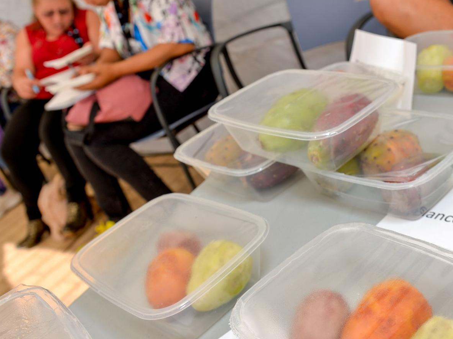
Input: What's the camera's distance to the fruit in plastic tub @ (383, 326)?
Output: 31.7 cm.
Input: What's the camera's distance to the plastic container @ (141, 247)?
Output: 44.8 cm.
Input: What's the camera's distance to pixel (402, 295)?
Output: 33.0 cm.
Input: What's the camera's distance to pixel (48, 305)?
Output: 36.1 cm.
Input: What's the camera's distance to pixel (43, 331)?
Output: 35.3 cm.
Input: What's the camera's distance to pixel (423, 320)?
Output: 31.8 cm.
